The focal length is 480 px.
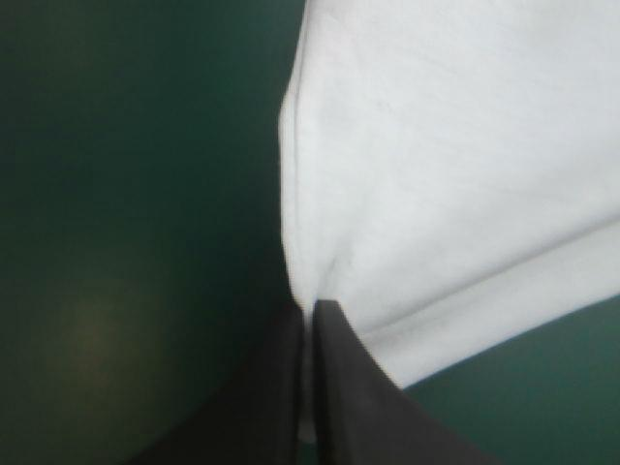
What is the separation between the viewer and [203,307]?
16.3 centimetres

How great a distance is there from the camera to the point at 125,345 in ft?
0.531

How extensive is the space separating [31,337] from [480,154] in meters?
0.165

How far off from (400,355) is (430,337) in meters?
0.012

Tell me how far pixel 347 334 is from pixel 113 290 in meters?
0.099

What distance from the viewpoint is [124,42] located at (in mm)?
170

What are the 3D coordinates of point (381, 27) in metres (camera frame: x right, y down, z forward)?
(0.027, -0.066, 0.175)

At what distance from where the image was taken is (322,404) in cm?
8.8

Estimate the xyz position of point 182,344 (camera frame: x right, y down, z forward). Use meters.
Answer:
(-0.041, 0.046, 0.162)

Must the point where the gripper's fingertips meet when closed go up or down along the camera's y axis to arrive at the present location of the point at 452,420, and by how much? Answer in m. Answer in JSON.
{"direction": "down", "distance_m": 0.038}

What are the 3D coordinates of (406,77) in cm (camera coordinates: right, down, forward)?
(3.6, -4.7, 17.4)

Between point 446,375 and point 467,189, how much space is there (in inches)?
2.47

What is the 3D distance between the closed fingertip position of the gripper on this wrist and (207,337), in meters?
0.056

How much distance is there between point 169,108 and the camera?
168 millimetres

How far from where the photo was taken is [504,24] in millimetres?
176

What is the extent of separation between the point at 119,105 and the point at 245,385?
12.3 cm

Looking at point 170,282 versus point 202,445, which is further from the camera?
point 170,282

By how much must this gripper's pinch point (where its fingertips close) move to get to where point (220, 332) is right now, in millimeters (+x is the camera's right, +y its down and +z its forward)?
(-30, 10, 42)

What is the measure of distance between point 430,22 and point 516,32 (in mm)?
31

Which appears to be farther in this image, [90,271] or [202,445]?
[90,271]

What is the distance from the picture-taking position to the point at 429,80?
174 mm

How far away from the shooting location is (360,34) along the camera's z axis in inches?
6.87

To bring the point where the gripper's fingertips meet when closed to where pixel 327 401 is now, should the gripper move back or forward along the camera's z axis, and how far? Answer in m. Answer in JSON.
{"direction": "back", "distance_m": 0.043}

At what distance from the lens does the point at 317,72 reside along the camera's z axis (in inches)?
6.70
